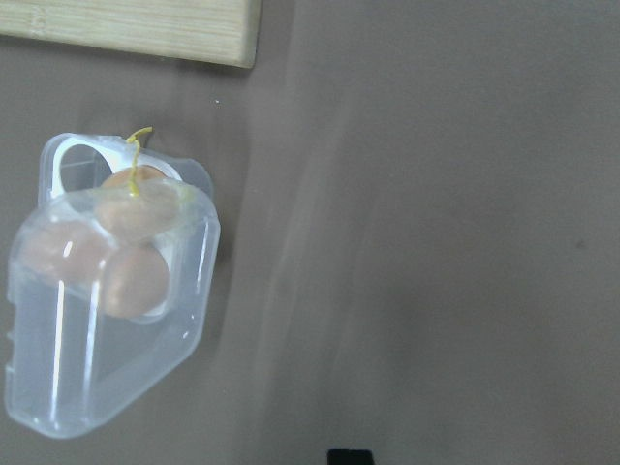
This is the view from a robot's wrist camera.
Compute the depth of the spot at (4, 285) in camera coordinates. 36.3 cm.
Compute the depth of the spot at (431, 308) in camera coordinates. 24.8 cm.
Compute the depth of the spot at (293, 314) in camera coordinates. 27.8 cm.
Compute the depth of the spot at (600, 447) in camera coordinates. 23.3 cm.
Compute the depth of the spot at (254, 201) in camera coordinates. 27.1 cm.
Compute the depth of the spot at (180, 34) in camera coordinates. 24.5 cm.
